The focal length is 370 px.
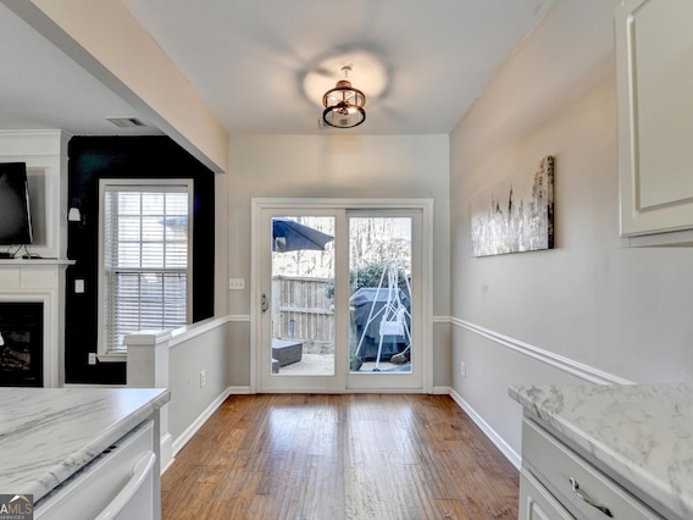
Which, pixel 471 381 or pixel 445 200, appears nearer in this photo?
pixel 471 381

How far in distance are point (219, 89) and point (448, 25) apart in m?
1.72

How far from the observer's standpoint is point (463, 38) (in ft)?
7.18

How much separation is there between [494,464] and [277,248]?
2.61 meters

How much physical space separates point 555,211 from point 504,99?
103 centimetres

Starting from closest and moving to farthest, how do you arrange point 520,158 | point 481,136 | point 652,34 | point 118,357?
point 652,34
point 520,158
point 481,136
point 118,357

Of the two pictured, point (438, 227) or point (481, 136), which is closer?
point (481, 136)

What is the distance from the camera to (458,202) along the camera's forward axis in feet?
11.4

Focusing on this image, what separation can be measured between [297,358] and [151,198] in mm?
2196

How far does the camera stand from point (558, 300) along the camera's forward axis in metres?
1.90

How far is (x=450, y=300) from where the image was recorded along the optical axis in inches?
146

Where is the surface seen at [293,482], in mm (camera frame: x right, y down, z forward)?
(-315, 1323, 2170)

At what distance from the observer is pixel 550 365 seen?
1.93 m

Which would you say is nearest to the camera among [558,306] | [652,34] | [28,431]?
[28,431]

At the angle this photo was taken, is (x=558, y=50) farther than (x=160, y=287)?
No

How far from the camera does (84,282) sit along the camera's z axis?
11.9 feet

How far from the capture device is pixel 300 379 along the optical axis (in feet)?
12.2

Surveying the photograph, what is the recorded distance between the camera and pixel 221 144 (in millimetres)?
3494

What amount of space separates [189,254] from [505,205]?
293 cm

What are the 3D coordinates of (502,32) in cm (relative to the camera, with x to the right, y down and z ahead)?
(91, -133, 214)

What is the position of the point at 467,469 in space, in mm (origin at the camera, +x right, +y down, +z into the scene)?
(767, 1323, 2310)

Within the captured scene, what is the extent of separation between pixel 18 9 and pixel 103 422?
1.45 metres

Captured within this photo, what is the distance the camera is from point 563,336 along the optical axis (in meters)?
1.85
